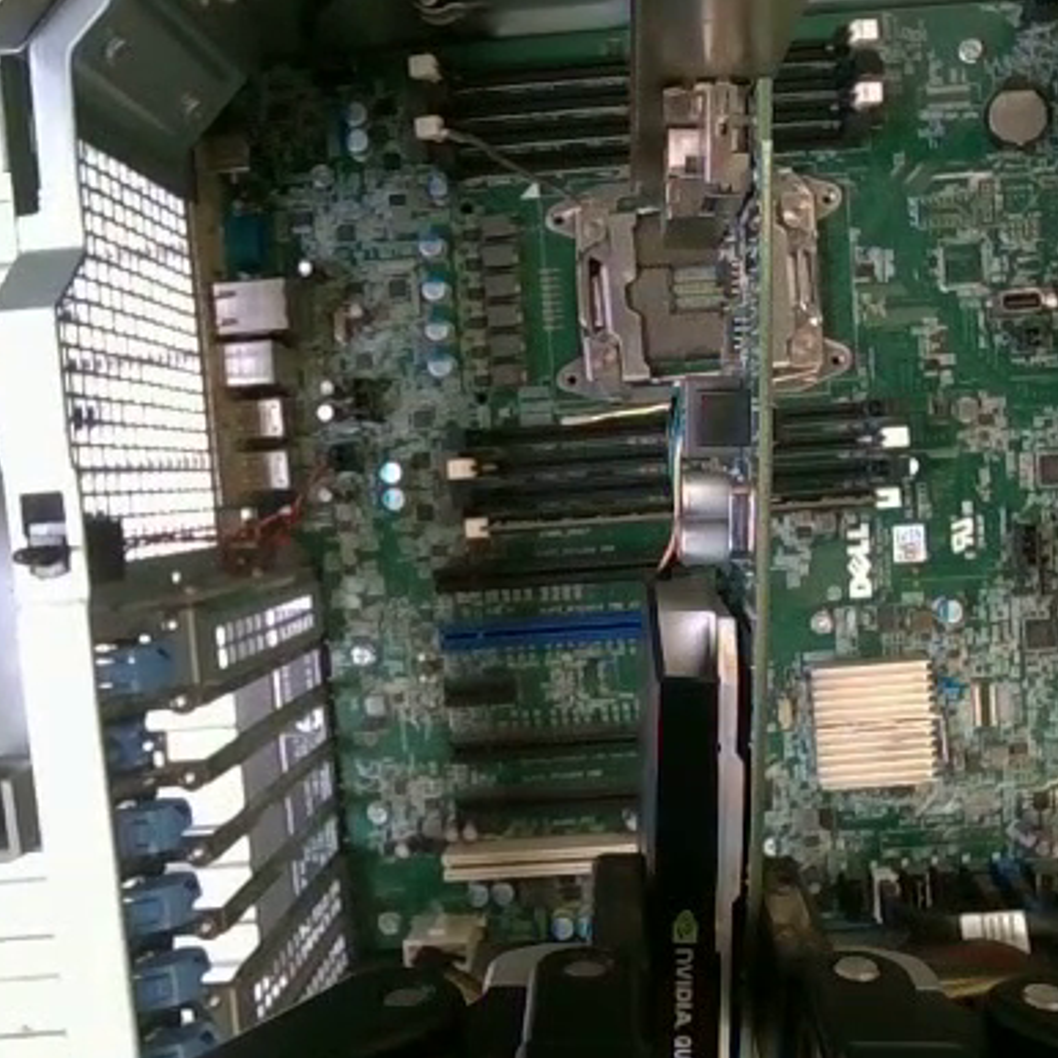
Does the finned silver heatsink surpass 7.2 cm in width?
[A] Yes [B] No
B
Give the depth of the gpu relative to the camera.
[A] 30.6 cm [B] 14.7 cm
B
How far does the camera sit from the green motherboard?
[A] 17.5 cm [B] 37.7 cm
B
